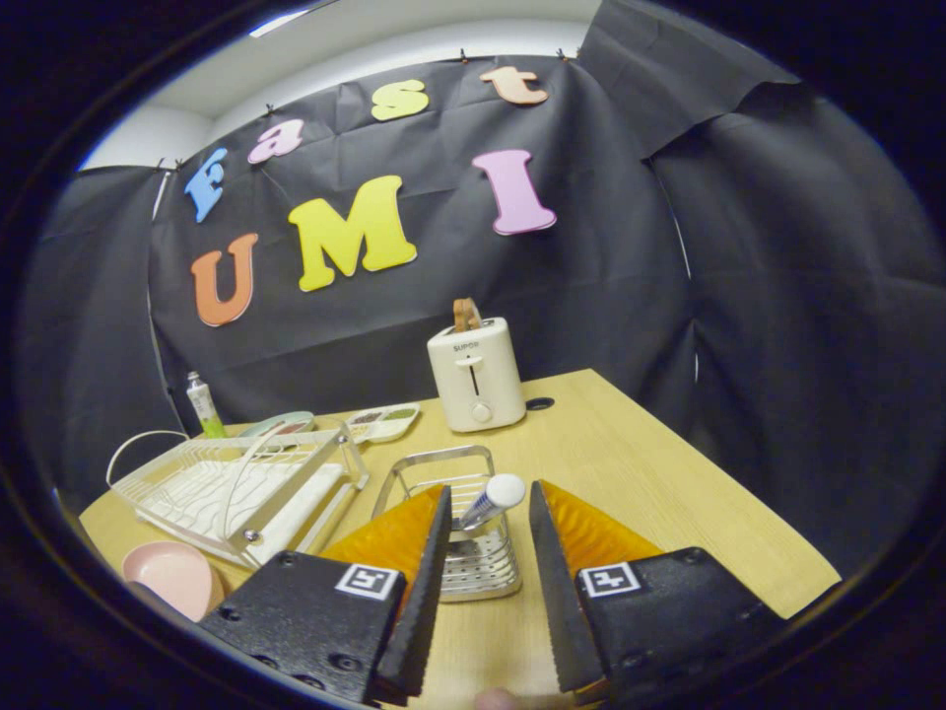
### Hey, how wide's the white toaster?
114 mm

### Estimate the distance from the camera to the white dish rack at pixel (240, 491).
291 mm

